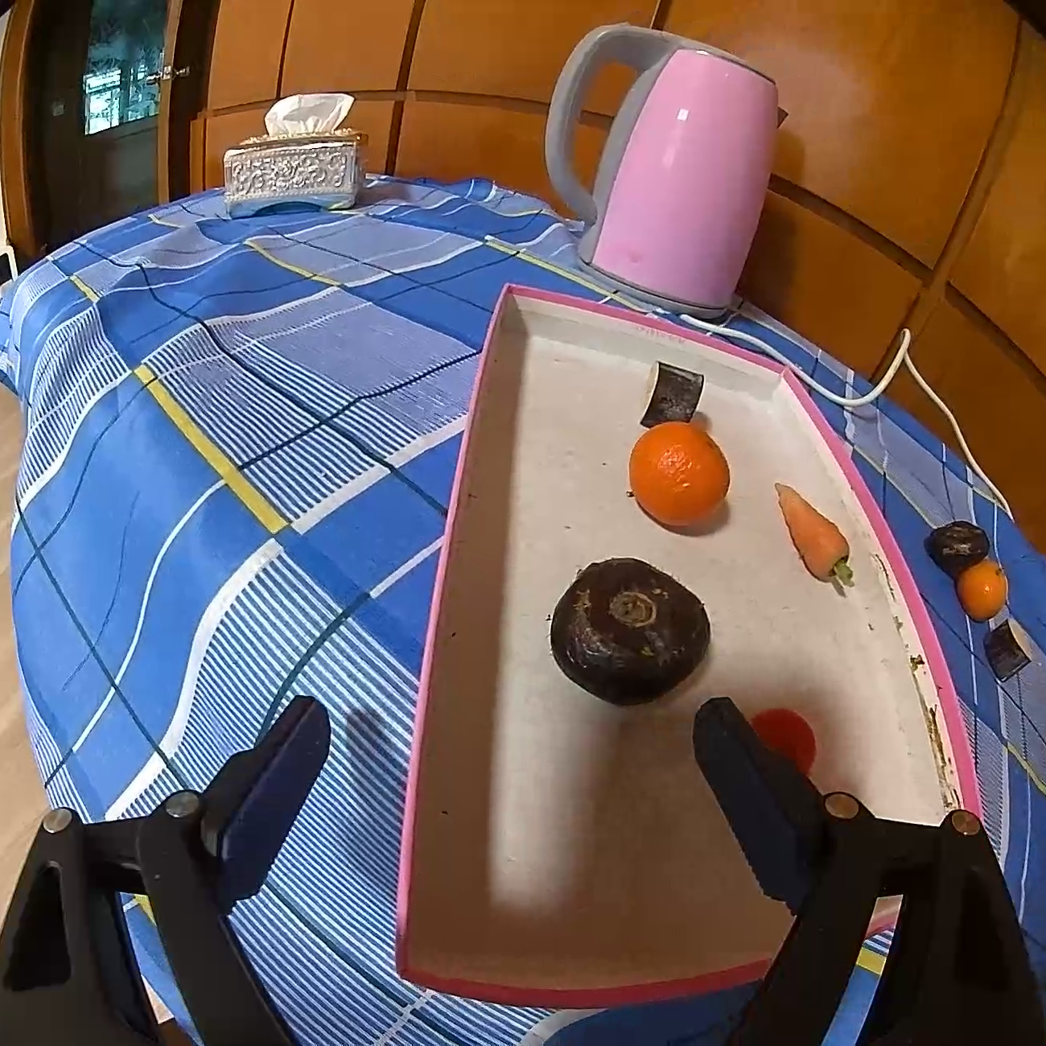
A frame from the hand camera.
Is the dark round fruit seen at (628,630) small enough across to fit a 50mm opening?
yes

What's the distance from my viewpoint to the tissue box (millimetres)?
389

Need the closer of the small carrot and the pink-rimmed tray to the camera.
pink-rimmed tray

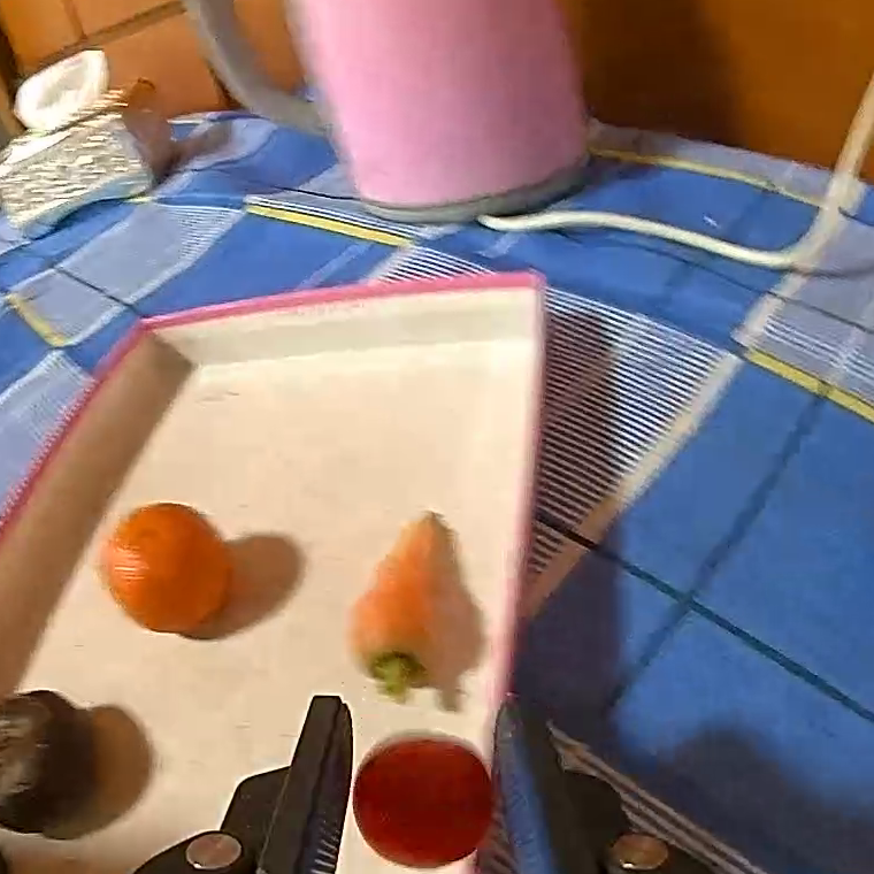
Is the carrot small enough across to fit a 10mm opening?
no

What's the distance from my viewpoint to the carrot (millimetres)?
176

